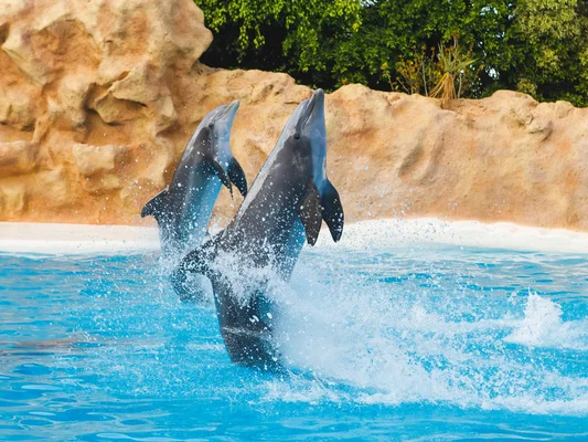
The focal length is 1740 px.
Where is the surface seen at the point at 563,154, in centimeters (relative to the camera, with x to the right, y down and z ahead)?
(436, -108, 2816)

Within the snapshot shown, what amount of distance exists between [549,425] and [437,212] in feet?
61.7

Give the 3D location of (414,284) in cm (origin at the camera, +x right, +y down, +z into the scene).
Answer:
(123, 65, 1776)

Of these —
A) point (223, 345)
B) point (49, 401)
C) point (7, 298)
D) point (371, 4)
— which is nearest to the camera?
point (49, 401)

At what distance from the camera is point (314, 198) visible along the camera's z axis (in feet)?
34.2

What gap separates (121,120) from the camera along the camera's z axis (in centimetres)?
2719

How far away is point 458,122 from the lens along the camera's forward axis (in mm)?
28105

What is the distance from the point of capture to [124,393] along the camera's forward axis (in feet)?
32.7

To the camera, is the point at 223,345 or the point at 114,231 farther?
the point at 114,231

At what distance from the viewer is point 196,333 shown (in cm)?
1293

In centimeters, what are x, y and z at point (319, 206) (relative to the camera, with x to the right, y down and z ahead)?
(15, -9, 1035)

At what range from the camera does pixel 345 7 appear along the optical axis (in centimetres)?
3139

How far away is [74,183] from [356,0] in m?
7.95

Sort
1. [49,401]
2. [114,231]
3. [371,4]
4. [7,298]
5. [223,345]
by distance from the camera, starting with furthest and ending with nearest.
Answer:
[371,4] → [114,231] → [7,298] → [223,345] → [49,401]

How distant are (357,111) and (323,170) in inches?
678

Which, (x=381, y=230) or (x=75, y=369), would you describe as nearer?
(x=75, y=369)

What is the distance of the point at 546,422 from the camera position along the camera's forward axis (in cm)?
912

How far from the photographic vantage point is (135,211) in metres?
26.6

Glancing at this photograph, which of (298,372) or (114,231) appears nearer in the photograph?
(298,372)

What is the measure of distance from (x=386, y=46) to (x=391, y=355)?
22.3 metres

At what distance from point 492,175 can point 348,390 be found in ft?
59.8

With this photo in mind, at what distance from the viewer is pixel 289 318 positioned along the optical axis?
10781mm

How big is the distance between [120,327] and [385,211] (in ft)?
48.3
